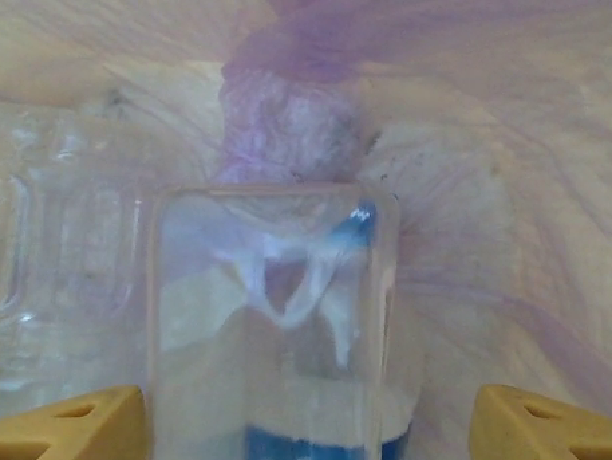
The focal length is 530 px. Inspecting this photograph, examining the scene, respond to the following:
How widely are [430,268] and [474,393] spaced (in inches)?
1.97

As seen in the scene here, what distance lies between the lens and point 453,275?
195mm

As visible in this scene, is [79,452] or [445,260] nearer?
[79,452]

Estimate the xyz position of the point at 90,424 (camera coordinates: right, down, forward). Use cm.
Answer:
(-3.1, 2.8, 7.6)

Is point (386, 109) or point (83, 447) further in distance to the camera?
point (386, 109)

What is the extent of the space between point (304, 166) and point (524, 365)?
10.6 centimetres

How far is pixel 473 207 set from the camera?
0.19 meters

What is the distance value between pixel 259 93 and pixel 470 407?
0.459ft

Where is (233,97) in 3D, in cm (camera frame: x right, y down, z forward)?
(-2.6, -4.8, 19.0)

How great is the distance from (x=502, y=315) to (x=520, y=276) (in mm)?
17

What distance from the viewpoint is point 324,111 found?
0.615 ft

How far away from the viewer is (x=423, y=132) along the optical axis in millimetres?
187

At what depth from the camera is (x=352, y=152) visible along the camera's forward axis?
0.19 m

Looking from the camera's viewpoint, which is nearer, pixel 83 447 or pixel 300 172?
pixel 83 447

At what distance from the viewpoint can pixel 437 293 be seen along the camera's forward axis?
19.6 cm

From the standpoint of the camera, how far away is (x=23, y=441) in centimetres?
7.3

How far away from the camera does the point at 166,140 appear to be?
19.5 cm
